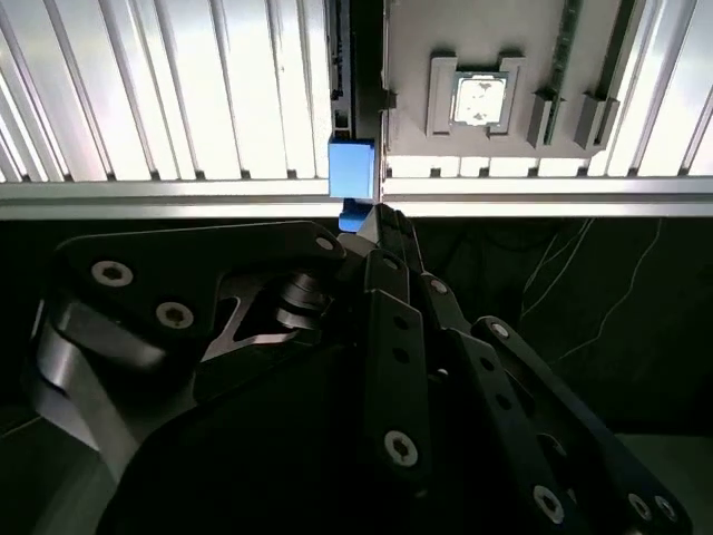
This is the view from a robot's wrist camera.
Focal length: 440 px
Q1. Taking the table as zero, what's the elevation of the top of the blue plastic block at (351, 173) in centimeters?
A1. 16.0 centimeters

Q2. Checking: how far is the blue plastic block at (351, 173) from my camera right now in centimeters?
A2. 20.0 centimeters

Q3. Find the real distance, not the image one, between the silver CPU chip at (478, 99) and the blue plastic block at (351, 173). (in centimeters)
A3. 16.2 centimeters

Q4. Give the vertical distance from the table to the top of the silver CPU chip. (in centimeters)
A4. 2.1 centimeters

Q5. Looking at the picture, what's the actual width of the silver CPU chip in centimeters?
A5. 3.6 centimeters

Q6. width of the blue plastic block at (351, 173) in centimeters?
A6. 2.0 centimeters

